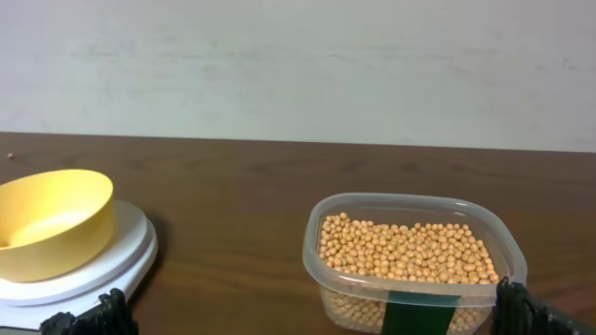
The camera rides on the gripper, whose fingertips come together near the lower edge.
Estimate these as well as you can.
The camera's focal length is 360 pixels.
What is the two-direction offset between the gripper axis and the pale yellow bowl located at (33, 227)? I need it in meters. Go 0.258m left and 0.095m down.
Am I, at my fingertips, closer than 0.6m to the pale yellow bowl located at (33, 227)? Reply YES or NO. YES
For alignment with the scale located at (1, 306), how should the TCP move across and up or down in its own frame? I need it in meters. It's 0.244m left and 0.127m down.
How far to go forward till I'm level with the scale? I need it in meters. Roughly 0.150m.
